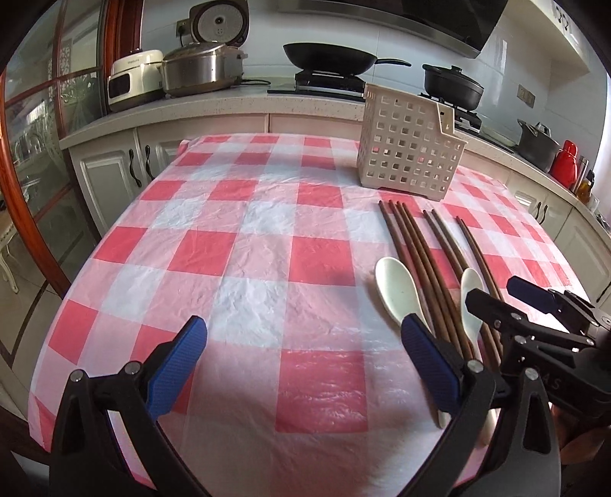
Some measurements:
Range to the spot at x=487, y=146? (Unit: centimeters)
44.3 centimeters

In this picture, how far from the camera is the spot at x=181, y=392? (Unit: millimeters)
117 millimeters

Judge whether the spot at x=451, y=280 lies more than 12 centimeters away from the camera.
yes

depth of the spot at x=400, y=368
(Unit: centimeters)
14.1 centimeters

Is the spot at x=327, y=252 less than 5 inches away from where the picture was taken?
no

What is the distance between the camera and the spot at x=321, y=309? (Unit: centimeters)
17.4 centimeters

